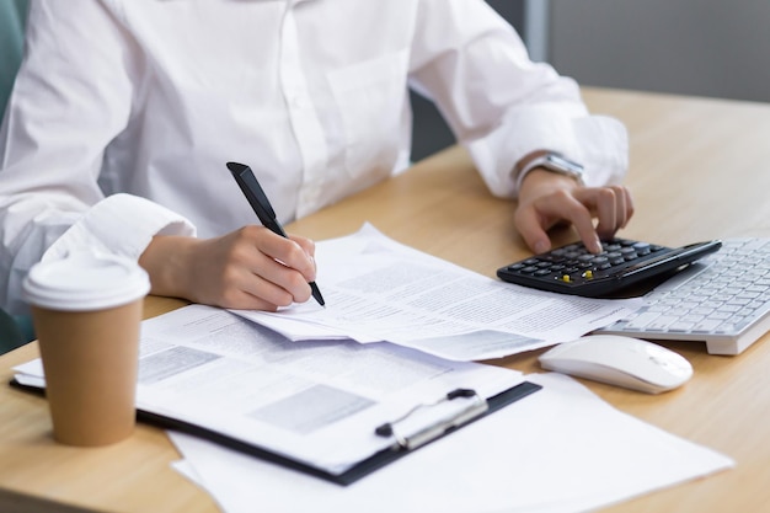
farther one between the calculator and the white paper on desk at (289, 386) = calculator
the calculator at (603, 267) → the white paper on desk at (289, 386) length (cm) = 30.9
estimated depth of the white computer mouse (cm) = 108.2
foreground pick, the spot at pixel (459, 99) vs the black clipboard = black clipboard
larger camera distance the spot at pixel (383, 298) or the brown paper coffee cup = spot at pixel (383, 298)
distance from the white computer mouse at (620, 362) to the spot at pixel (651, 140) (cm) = 67.7
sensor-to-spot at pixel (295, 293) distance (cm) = 118.7
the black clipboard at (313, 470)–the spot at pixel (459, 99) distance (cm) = 81.6
